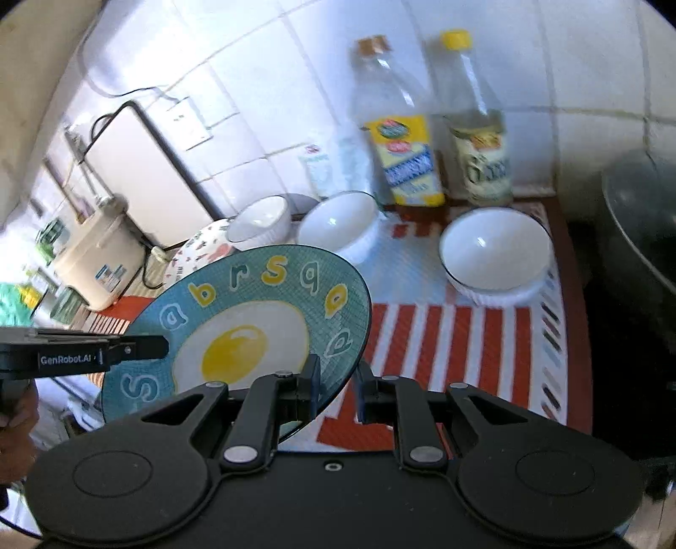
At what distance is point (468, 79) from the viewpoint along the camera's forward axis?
0.844ft

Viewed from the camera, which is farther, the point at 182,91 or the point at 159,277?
the point at 159,277

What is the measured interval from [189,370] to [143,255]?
2.468ft

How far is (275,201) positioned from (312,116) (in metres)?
0.170

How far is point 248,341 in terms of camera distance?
0.203 m

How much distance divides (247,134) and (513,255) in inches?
17.27

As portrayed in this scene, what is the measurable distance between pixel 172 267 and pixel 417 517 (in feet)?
2.250

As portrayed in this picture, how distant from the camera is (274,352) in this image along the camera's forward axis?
0.190 meters

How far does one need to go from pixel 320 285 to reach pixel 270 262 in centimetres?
5.2

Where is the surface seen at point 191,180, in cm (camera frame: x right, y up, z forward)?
(-29.6, 23.1, 58.7)

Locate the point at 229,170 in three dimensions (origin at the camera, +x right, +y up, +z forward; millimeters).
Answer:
(-196, 230, 549)

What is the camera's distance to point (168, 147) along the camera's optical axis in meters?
0.528

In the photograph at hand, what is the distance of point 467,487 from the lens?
45 mm

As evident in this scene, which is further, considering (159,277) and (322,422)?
(159,277)

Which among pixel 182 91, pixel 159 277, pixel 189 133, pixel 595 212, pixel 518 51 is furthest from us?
pixel 159 277

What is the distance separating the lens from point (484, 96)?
26.2 cm

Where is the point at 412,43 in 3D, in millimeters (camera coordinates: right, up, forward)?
(95, 294, 280)

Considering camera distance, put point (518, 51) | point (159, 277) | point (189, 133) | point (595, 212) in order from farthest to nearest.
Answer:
point (159, 277)
point (189, 133)
point (595, 212)
point (518, 51)

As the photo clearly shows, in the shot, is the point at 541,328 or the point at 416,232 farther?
the point at 416,232

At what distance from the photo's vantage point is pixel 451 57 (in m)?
0.249

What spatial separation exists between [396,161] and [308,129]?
158 millimetres

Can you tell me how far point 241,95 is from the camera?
40.8 centimetres

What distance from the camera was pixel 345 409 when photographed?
302 mm
